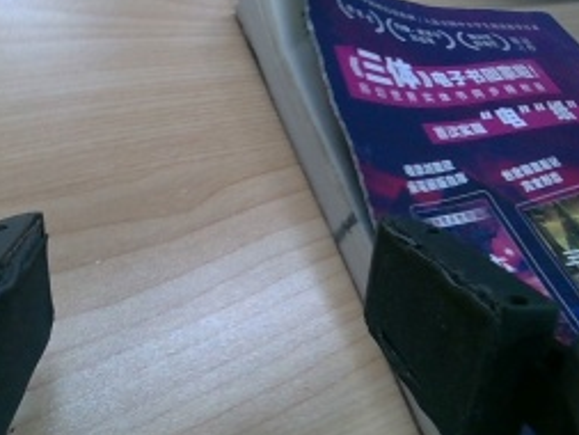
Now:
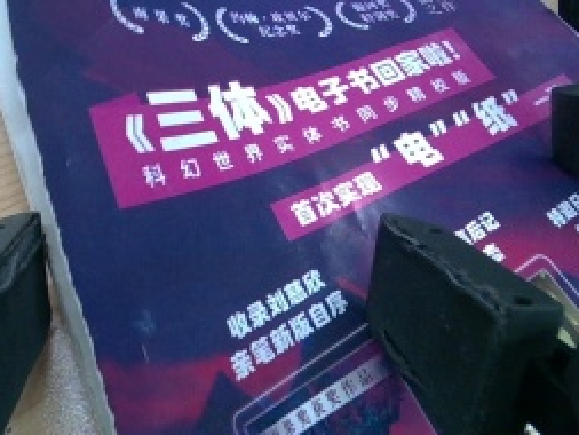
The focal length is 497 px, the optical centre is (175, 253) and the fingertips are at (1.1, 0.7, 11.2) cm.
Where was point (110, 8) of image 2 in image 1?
[337, 0]
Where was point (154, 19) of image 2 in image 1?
[356, 14]
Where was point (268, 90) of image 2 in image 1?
[418, 68]
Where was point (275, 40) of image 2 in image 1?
[420, 43]
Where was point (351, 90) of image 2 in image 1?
[467, 79]
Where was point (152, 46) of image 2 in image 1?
[356, 27]
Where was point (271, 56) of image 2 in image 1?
[418, 51]
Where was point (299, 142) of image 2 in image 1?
[437, 99]
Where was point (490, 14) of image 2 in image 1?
[558, 58]
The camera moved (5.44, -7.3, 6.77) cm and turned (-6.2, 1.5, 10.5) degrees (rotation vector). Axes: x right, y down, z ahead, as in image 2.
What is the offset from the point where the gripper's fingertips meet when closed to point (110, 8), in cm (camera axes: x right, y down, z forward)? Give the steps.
Match in image 1: (337, 0)
Lens distortion: small
Without the rotation = (337, 0) rotated by (6.2, -1.5, -10.5) degrees = (277, -96)
Parallax in x = 277 - 110 = 167 px
Pixels from centre = 277 - 175 = 102 px
Depth = (focal length * move right - pixels from centre * move ahead) / parallax = (497 * 5.44 - 102 * 6.77) / 167 = (2703.68 - 690.54) / 167 = 2013.14 / 167 = 12.1 cm
Right of the camera = (x - centre x) * depth / focal length = (110 - 175) * 12.1 / 497 = -1.6 cm
Down from the camera = (y - centre y) * depth / focal length = (8 - 253) * 12.1 / 497 = -6.0 cm
From the fingertips = (right, down, depth) - fingertips = (-1.6, -6.0, 12.1) - (1.1, 0.7, 11.2) = (-2.7, -6.7, 0.9) cm
Between the fingers? no
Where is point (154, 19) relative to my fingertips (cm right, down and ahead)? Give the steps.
Match in image 1: (356, 14)
Lens distortion: small
Without the rotation = (356, 14) rotated by (6.2, -1.5, -10.5) degrees = (299, -84)
Parallax in x = 299 - 154 = 145 px
Pixels from centre = 299 - 175 = 124 px
Depth = (focal length * move right - pixels from centre * move ahead) / parallax = (497 * 5.44 - 124 * 6.77) / 145 = (2703.68 - 839.48) / 145 = 1864.2 / 145 = 12.9 cm
Right of the camera = (x - centre x) * depth / focal length = (154 - 175) * 12.9 / 497 = -0.5 cm
Down from the camera = (y - centre y) * depth / focal length = (19 - 253) * 12.9 / 497 = -6.1 cm
From the fingertips = (right, down, depth) - fingertips = (-0.5, -6.1, 12.9) - (1.1, 0.7, 11.2) = (-1.6, -6.8, 1.7) cm
Between the fingers? no
